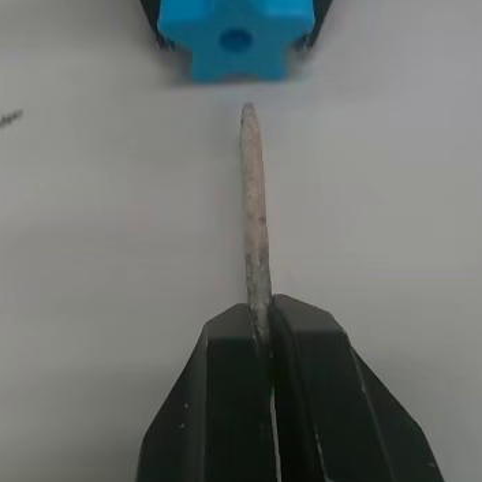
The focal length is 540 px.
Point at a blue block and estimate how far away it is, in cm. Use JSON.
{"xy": [236, 4], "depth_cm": 10.7}
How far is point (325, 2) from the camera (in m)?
0.119
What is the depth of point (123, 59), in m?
0.135
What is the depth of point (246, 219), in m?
0.109
